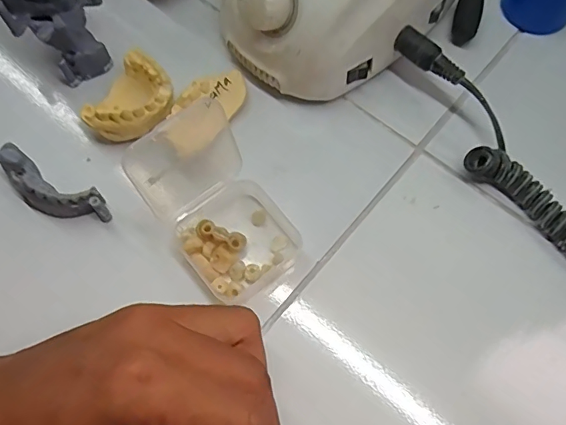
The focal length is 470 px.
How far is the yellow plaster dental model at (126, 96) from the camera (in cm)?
28.2
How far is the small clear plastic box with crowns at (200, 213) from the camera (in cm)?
26.9
